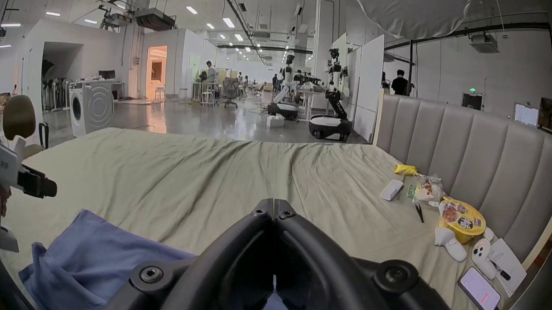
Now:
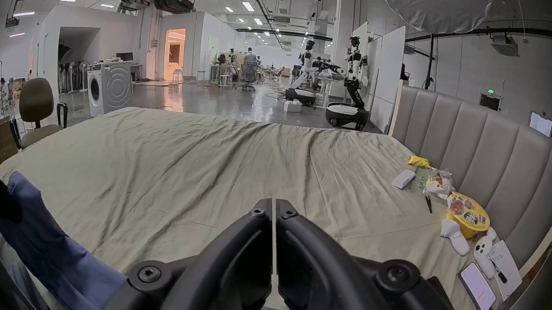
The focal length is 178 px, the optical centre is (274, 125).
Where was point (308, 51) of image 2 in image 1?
[288, 65]
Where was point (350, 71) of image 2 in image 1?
[331, 83]
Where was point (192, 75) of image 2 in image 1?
[174, 93]
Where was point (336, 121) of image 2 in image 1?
[320, 134]
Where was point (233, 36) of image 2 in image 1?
[214, 53]
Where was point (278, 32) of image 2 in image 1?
[258, 47]
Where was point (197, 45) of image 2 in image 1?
[178, 62]
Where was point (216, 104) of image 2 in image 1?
[199, 121]
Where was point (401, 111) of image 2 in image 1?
[384, 120]
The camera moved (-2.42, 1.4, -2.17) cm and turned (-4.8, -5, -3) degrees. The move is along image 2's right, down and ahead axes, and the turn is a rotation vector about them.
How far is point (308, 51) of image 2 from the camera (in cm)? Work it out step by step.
In image 1: (288, 65)
Lens distortion: small
Without the rotation = (288, 65) rotated by (4.8, 5, 3) degrees = (308, 48)
Disparity in y = 48 - 51 = -3 px, too small to triangulate
Estimated depth ~ 380.8 cm
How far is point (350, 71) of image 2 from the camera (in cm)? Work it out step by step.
In image 1: (331, 83)
Lens distortion: too large to triangulate
Estimated depth ~ 256.1 cm
